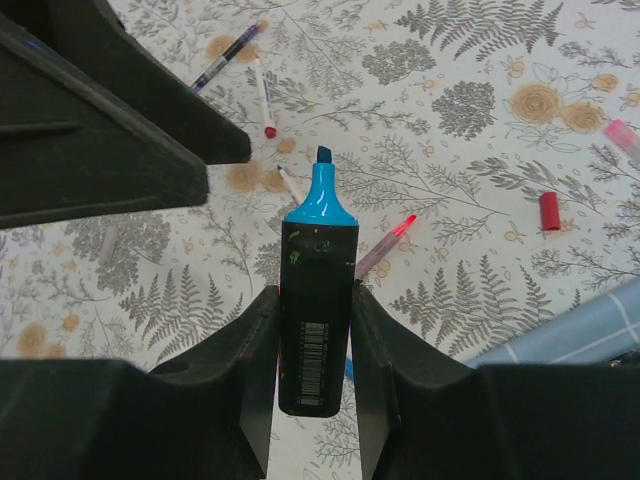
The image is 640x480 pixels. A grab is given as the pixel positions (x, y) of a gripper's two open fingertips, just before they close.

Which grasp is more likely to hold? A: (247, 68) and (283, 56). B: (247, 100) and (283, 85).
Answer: B

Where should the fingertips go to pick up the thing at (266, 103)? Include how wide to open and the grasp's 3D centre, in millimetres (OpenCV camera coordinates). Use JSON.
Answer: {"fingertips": [[255, 106], [280, 97]], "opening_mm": 30, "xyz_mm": [-58, -157, 431]}

